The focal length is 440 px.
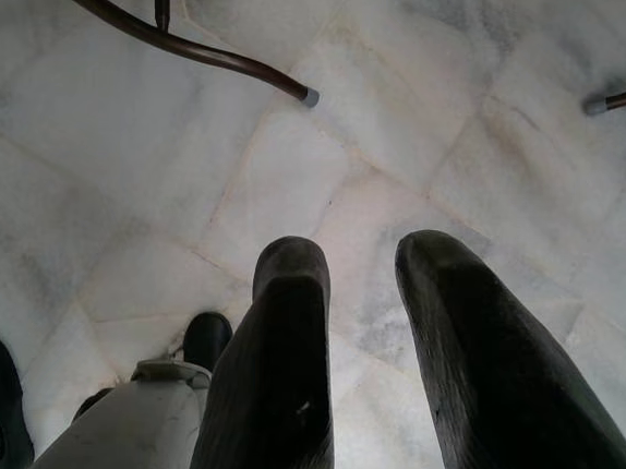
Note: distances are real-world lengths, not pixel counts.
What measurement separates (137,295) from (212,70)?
34.9 cm

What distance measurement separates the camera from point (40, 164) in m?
0.623

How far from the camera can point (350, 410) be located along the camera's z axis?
0.658 meters

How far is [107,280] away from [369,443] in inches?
17.80

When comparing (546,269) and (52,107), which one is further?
(546,269)

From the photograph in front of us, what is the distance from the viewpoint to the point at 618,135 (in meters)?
0.747

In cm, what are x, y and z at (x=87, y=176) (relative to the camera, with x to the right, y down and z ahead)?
(-32.5, -8.4, 62.9)

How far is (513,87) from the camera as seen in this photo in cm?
72.3

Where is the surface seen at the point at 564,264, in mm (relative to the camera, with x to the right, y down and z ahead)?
(410, 49, 719)

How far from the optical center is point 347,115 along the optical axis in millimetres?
681

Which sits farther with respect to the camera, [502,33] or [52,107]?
[502,33]

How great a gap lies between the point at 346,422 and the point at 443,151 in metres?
0.444

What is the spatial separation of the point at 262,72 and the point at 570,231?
553mm

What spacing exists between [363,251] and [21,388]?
0.522 metres

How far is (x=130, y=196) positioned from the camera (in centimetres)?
63.5

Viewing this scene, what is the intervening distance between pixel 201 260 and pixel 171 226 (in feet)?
0.214

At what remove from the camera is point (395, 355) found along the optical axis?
2.203 ft

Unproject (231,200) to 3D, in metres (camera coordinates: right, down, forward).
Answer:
(-0.121, -0.051, 0.653)

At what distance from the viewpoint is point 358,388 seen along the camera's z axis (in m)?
0.661

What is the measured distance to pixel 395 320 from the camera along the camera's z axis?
675mm

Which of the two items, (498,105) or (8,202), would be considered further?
(498,105)
